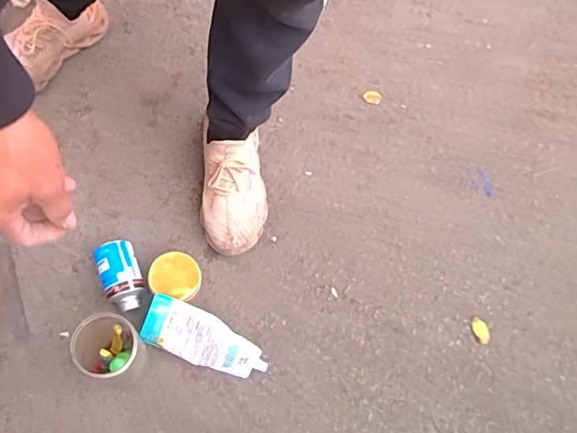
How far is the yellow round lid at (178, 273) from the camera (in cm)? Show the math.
Endpoints: (147, 276), (202, 276)
Real span ≈ 8.9 cm
Span in pixels = 202 − 147 = 55 px
Focal length ≈ 500 px
Depth = focal length × real span / span in pixels = 500 × 8.9 / 55 = 80.9 cm
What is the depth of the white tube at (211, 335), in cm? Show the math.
Endpoints: (146, 314), (267, 369)
Real span ≈ 21.7 cm
Span in pixels = √((267 − 146)² + (369 − 314)²) = 133 px
Depth = focal length × real span / span in pixels = 500 × 21.7 / 133 = 81.6 cm
